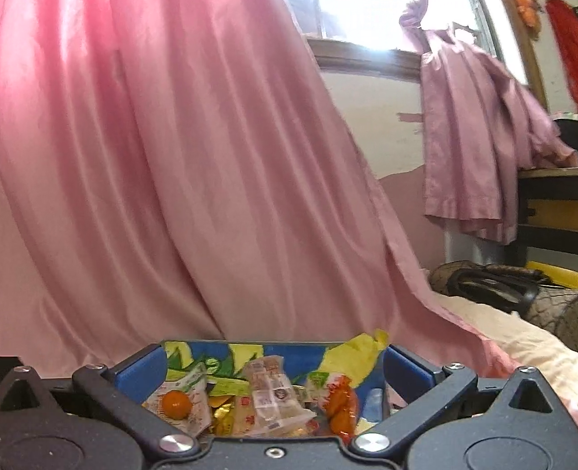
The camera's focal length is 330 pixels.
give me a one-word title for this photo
snacks
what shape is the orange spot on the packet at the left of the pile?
it's round, like a circle.
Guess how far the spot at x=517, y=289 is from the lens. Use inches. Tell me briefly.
17.6 inches or so.
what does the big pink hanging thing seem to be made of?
soft draped fabric
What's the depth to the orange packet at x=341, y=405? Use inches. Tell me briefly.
I'd say 11.4 inches.
